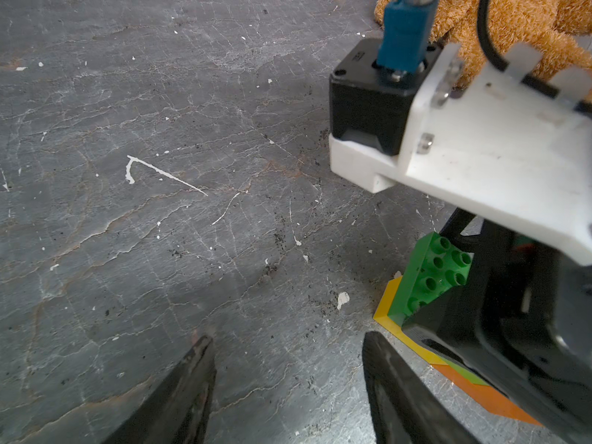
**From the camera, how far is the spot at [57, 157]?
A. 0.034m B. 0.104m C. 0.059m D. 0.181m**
D. 0.181m

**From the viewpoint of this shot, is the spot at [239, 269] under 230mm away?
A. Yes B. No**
A. Yes

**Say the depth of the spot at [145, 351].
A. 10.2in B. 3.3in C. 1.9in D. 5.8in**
D. 5.8in

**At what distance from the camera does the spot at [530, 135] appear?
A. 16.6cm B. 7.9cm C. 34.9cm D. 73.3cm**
B. 7.9cm

